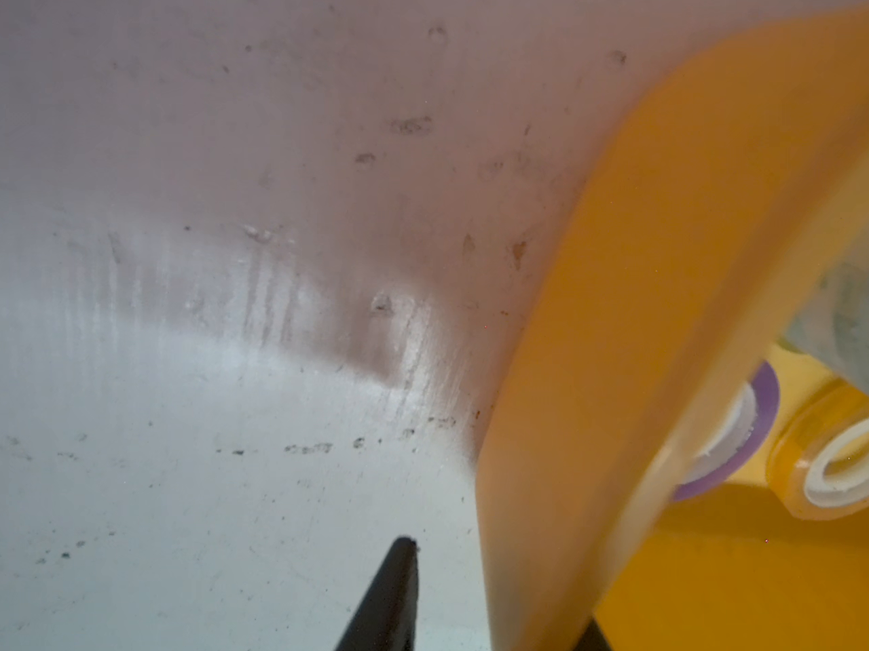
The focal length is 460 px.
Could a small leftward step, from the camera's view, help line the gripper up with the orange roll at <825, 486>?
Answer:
no
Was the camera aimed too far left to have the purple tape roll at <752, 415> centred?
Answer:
yes
